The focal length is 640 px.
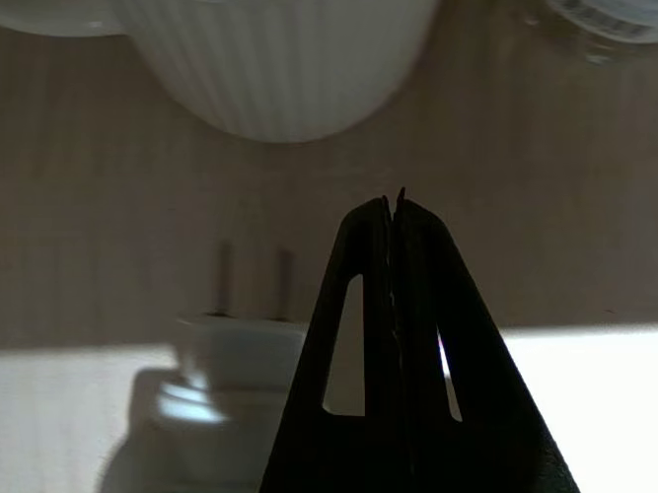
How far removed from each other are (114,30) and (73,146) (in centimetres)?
4.2

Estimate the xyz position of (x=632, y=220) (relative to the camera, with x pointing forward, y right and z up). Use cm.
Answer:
(20.3, 9.6, 0.8)

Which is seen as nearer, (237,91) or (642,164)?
(237,91)

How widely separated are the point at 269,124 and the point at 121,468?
0.366ft

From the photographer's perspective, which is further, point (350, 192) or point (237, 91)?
point (350, 192)

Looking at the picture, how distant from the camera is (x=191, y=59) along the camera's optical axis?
14.5cm

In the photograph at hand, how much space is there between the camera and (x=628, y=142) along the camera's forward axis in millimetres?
207

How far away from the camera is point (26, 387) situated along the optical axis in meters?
0.197

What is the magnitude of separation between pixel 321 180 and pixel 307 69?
0.061m

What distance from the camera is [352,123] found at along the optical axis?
0.204 meters

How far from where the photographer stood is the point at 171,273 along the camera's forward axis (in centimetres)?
20.2

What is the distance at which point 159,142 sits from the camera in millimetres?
208

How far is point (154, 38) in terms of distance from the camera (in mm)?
144

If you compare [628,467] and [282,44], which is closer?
[282,44]

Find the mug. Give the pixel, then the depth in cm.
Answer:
[255,9], 11.7 cm

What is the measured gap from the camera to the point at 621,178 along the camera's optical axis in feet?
0.674

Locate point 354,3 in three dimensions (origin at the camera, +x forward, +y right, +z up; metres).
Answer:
(0.122, 0.005, 0.046)

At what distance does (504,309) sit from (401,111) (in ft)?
0.233
